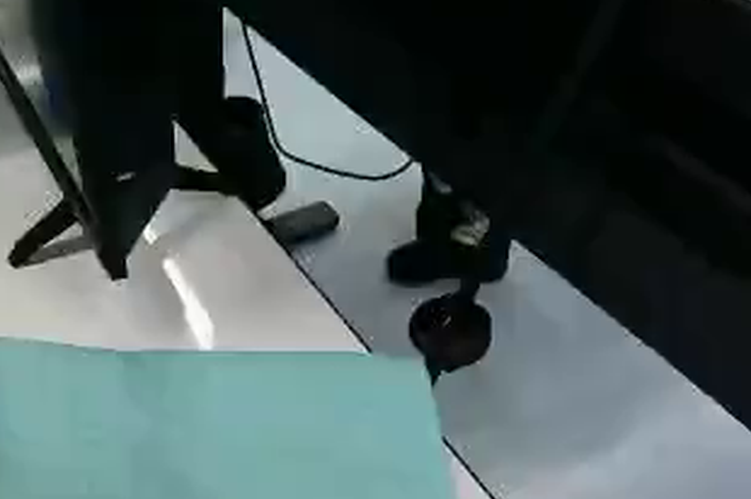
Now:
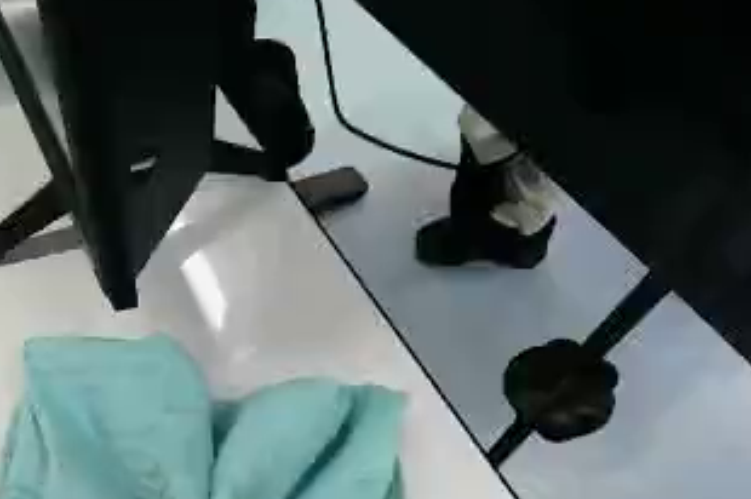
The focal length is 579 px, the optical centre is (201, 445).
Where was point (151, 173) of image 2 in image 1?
[132, 182]
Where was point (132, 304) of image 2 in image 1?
[123, 275]
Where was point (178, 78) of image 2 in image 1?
[146, 120]
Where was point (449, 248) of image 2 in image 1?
[417, 266]
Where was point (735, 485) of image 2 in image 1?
[702, 466]
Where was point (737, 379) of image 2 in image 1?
hidden
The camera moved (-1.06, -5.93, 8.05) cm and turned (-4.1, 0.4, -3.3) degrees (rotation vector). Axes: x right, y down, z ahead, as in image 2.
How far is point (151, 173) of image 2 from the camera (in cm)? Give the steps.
Same point in image 1: (132, 182)
Lens distortion: small
Corrected for the turn = (132, 182) rotated by (4.1, -0.4, 3.3) degrees = (142, 126)
Disparity in y = 126 − 173 = -47 px
Pixels from centre = 126 − 445 = -319 px
Depth = (focal length × move down − pixels from centre × move ahead) / disparity = (579 × (-5.93) − (-319) × 8.05) / (-47) = (-3433.47 − (-2567.95)) / (-47) = -865.52 / (-47) = 18.4 cm
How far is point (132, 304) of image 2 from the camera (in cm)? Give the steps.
Same point in image 1: (123, 275)
Lens distortion: small
Corrected for the turn = (123, 275) rotated by (4.1, -0.4, 3.3) degrees = (128, 224)
Disparity in y = 224 − 304 = -80 px
Pixels from centre = 224 − 445 = -221 px
Depth = (focal length × move down − pixels from centre × move ahead) / disparity = (579 × (-5.93) − (-221) × 8.05) / (-80) = (-3433.47 − (-1779.05)) / (-80) = -1654.42 / (-80) = 20.7 cm
